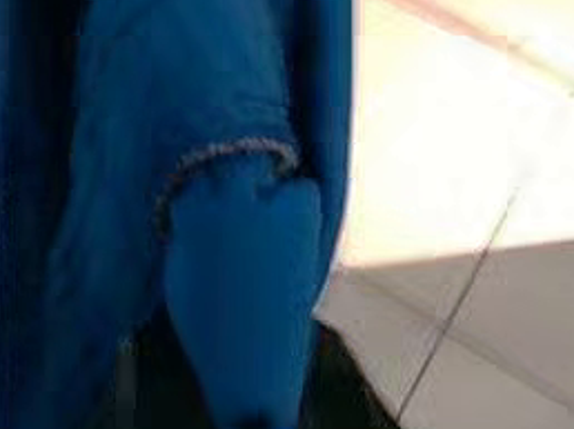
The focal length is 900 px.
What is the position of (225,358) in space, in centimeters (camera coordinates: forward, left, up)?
(7.2, 0.5, -1.2)

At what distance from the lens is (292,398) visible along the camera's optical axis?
0.072 meters

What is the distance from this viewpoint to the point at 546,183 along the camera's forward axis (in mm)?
1162

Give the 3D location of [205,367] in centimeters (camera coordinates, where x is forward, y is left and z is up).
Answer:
(7.3, 0.7, -1.2)

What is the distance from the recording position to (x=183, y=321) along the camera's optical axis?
0.076 metres

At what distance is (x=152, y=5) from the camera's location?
0.109 m

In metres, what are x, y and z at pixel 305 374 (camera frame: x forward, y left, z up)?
(0.078, -0.001, -0.014)

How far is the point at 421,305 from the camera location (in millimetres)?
1044

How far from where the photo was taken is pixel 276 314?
7.5 centimetres

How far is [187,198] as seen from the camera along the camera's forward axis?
0.079m

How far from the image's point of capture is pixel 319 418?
73 millimetres

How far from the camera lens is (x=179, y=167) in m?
0.084
